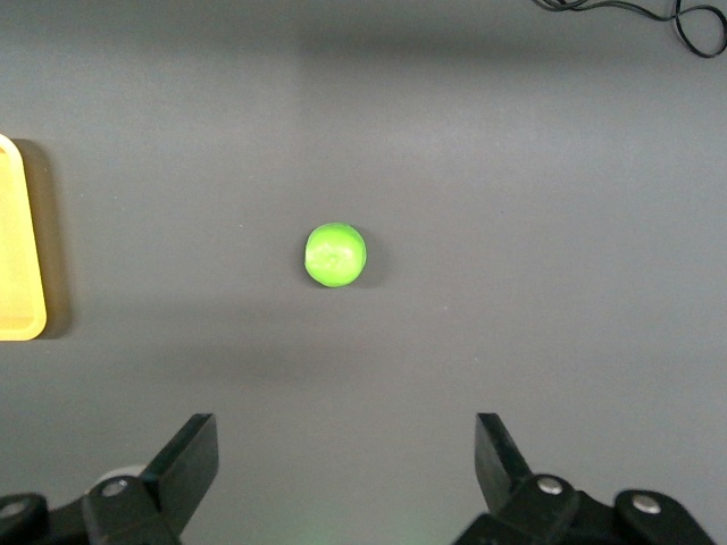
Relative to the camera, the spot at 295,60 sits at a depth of 537 mm.
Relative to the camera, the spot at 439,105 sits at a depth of 547 mm.
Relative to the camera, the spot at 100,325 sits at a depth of 599 mm.
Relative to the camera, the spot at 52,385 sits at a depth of 616 mm.
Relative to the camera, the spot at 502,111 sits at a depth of 549 mm.
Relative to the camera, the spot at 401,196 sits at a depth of 568 mm.
